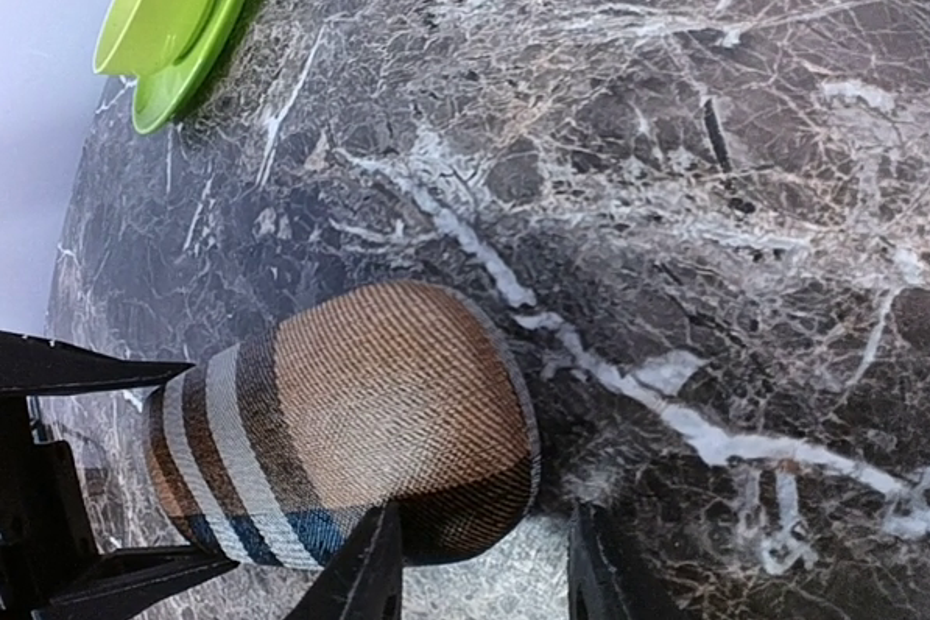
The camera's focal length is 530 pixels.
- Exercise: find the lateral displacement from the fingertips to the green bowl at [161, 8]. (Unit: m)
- Left: 0.181 metres
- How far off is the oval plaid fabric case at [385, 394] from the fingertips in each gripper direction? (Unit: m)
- Left: 0.018 metres, up: 0.027 metres and forward: 0.009 metres
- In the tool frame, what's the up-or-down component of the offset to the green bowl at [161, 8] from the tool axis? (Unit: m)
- Up: 0.111 metres
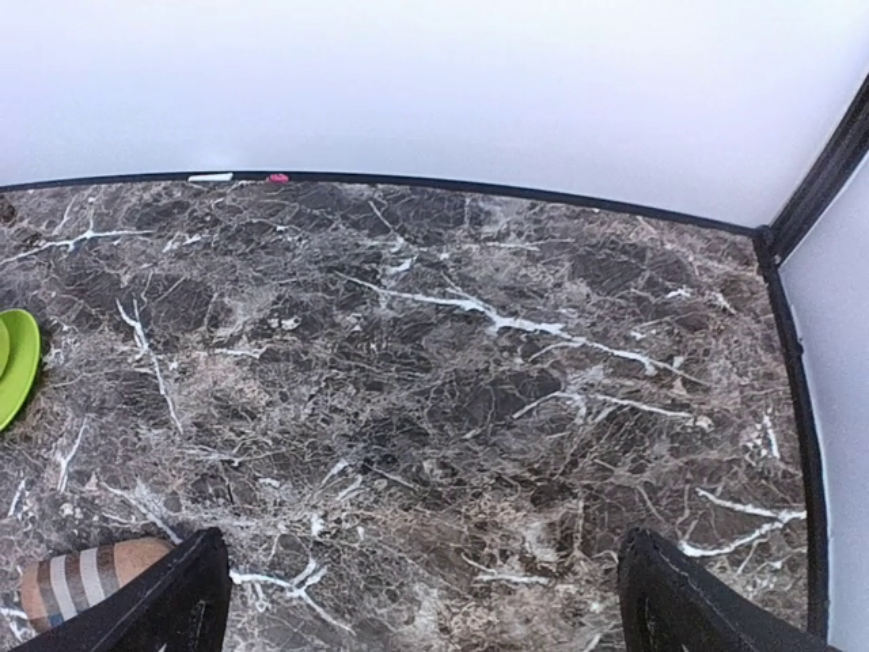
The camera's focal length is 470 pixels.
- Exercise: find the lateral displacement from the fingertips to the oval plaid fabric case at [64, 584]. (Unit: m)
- Left: 0.252 metres
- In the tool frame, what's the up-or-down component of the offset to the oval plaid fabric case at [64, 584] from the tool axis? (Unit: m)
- Down: 0.173 metres
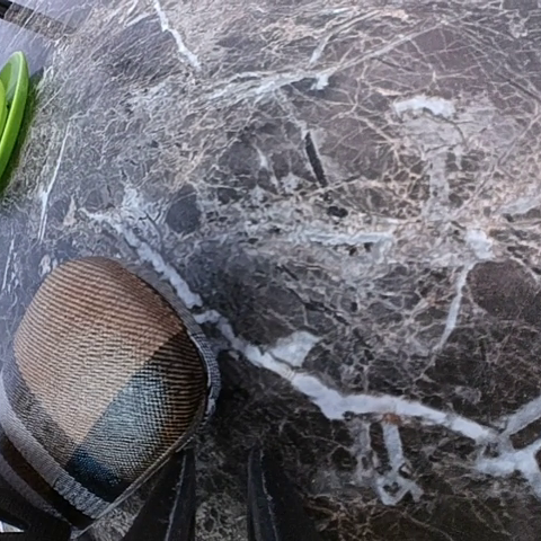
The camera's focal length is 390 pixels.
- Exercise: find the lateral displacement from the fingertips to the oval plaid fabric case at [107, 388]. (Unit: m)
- Left: 0.027 metres
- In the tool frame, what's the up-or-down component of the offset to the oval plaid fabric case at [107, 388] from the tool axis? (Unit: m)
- Up: 0.025 metres
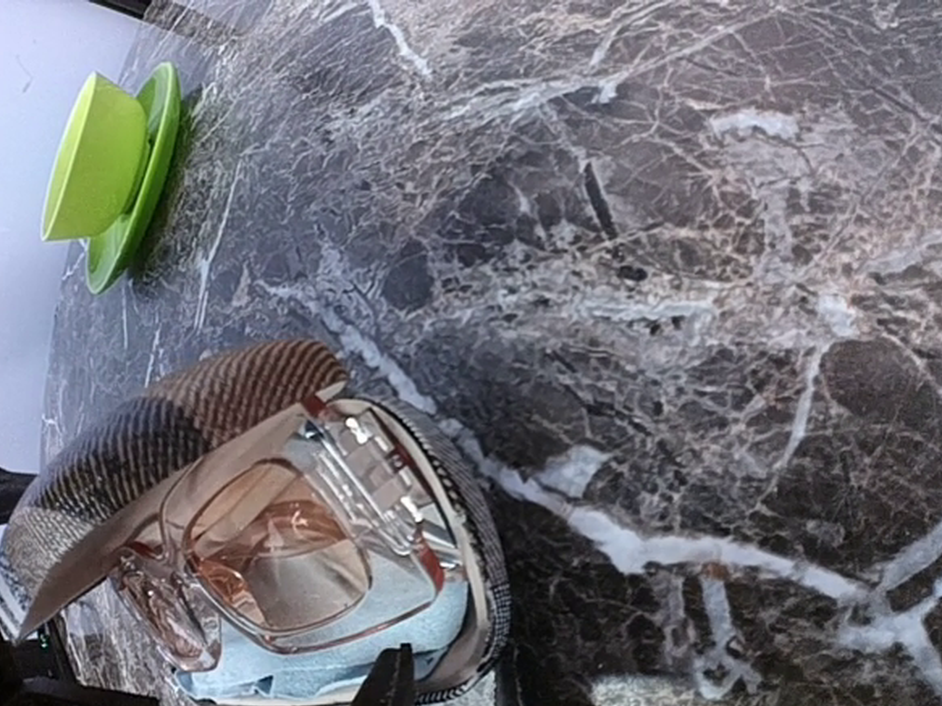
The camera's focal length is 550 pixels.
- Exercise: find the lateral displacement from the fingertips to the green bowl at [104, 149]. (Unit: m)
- Left: 0.198 metres
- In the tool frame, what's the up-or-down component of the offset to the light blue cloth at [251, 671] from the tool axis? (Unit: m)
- Down: 0.005 metres
